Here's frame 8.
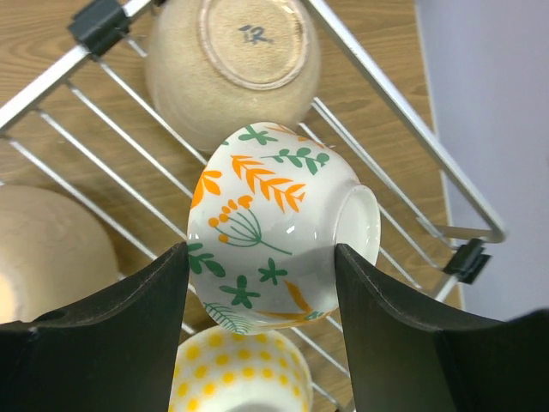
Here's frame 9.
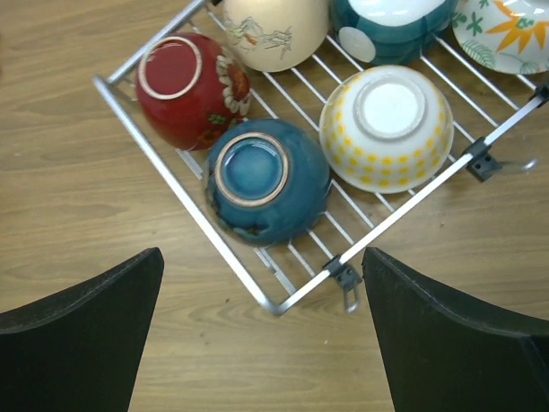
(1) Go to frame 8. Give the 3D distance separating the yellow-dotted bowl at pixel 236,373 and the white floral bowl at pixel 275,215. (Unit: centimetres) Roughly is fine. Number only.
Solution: 12
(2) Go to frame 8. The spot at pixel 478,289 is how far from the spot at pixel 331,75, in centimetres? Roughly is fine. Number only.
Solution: 29
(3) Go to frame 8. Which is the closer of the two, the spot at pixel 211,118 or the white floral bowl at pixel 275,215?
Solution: white floral bowl at pixel 275,215
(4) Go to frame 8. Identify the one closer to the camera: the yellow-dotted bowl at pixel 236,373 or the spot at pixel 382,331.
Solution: spot at pixel 382,331
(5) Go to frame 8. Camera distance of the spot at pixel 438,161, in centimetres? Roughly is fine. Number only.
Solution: 24
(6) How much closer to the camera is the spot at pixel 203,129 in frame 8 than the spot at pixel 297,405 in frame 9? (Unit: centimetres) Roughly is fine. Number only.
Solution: 16
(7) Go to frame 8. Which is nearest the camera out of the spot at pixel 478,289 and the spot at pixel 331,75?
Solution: spot at pixel 331,75
